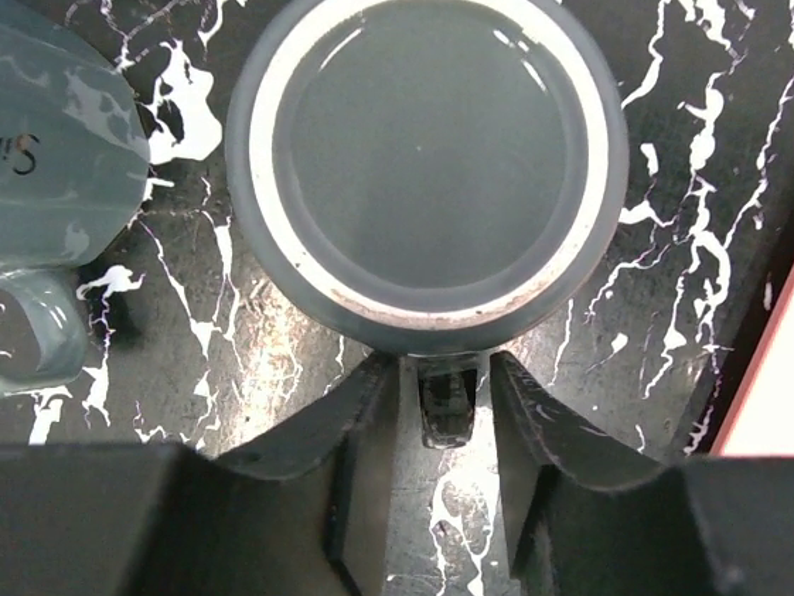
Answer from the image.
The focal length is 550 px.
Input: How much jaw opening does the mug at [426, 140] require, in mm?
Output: 80
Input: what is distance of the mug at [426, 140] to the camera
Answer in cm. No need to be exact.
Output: 11
